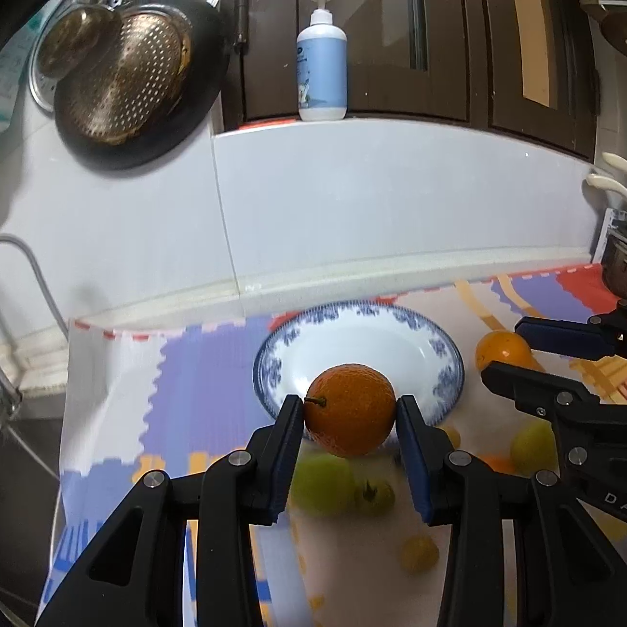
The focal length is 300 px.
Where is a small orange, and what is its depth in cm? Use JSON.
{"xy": [506, 347], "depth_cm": 13.6}
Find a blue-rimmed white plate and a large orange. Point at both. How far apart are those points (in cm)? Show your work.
Blue-rimmed white plate: at (394, 340), depth ~ 34.9 cm
Large orange: at (351, 401), depth ~ 11.0 cm
Difference in the image plane ~ 5.4 cm
Depth difference = 34.9 - 11.0 = 23.9 cm
Total distance = sqrt(difference in the image plane**2 + depth difference**2) = sqrt(5.4**2 + 23.9**2) = 24.5 cm
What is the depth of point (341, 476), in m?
0.179
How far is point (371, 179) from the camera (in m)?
0.334
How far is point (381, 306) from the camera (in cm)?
39.1
